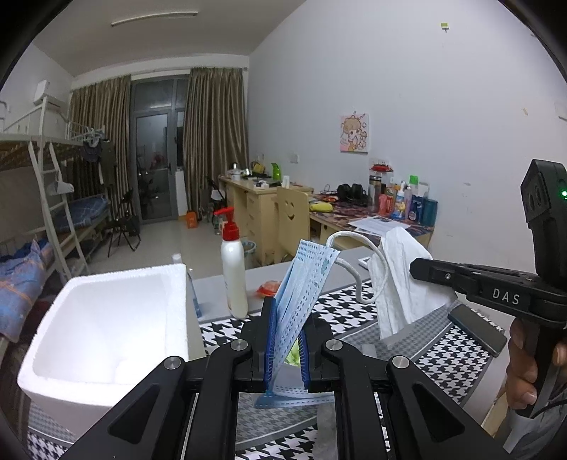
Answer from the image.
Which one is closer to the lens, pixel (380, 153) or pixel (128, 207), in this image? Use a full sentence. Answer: Between pixel (380, 153) and pixel (128, 207), the lens is nearest to pixel (380, 153).
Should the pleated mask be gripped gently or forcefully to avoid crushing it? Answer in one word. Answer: Gently
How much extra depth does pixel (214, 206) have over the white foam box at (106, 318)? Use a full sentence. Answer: Taking the white foam box at (106, 318) as the reference, pixel (214, 206) is farther away by 2908 millimeters.
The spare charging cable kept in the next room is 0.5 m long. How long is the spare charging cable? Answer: 0.5 m
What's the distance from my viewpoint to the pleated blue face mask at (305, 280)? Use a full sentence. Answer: The scene depth at the pleated blue face mask at (305, 280) is 103 millimeters.
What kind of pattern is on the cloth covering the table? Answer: Black and white houndstooth-like check
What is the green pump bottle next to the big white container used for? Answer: The pump bottle is white with a red top, not green, and its use isn't clear from the photo.
